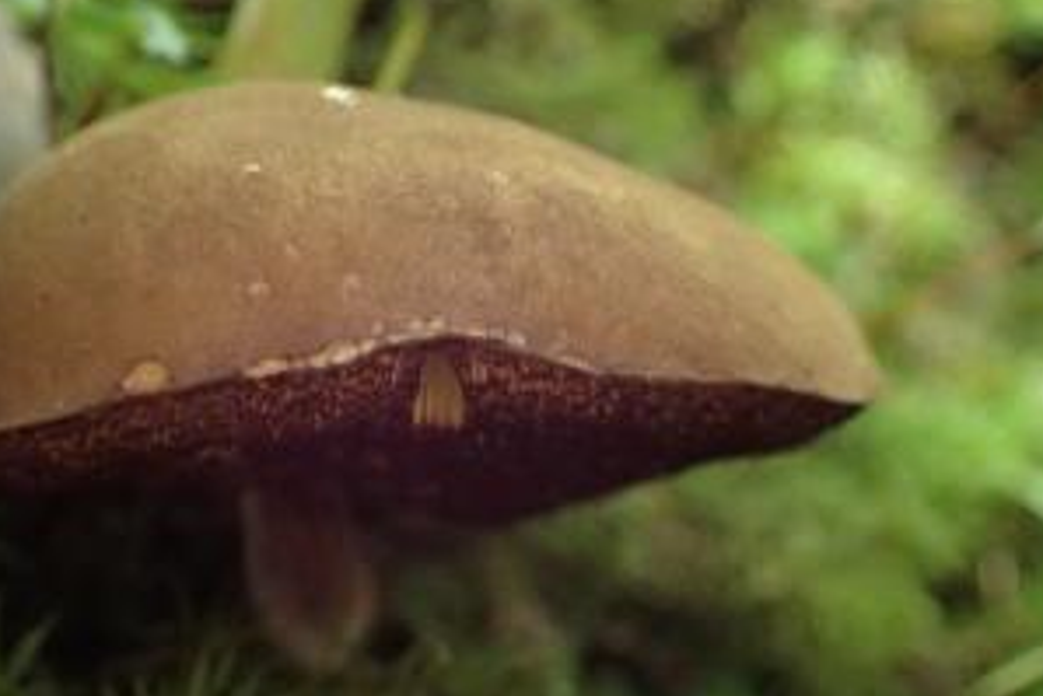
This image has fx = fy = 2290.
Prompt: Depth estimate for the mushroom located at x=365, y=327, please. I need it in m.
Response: The mushroom located at x=365, y=327 sits about 0.144 metres away.

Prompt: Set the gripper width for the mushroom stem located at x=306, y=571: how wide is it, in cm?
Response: 1.0 centimetres or so.

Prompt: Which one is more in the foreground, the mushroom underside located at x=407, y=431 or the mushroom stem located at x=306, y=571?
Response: the mushroom underside

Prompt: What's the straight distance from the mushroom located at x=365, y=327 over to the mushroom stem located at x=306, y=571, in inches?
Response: I get 2.0 inches.

